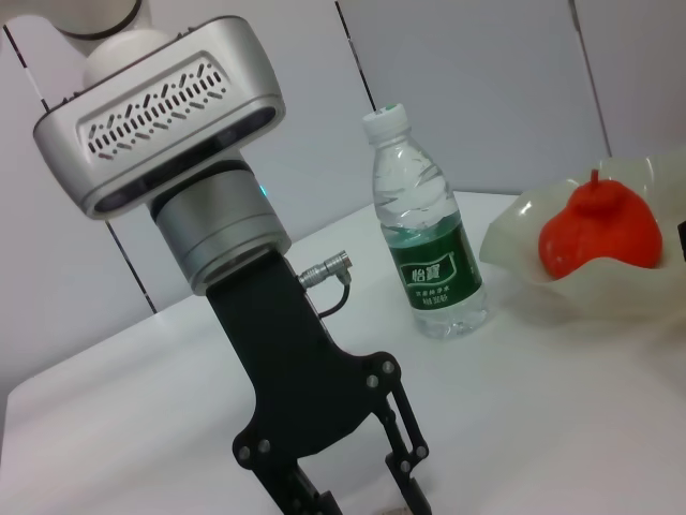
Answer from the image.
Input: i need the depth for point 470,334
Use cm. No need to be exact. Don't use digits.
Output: fifty centimetres
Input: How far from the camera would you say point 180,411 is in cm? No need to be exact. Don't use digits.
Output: fifty-six centimetres
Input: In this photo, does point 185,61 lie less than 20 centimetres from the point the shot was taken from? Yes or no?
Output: no
